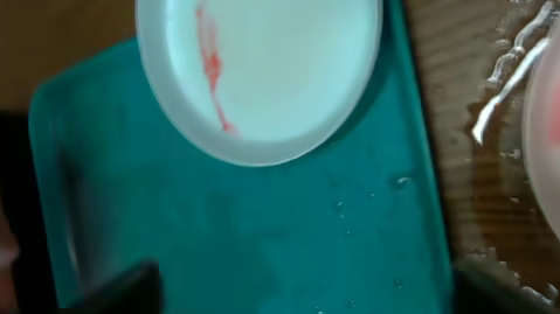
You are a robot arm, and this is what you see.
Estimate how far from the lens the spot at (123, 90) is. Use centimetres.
Around 35.6 cm.
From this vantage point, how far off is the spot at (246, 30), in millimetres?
Around 259 mm.
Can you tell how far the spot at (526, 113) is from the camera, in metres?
Around 0.166 m.
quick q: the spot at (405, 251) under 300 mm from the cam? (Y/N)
Y.
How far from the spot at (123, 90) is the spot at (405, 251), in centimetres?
Around 28.1 cm.
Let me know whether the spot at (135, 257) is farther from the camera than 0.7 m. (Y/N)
N.
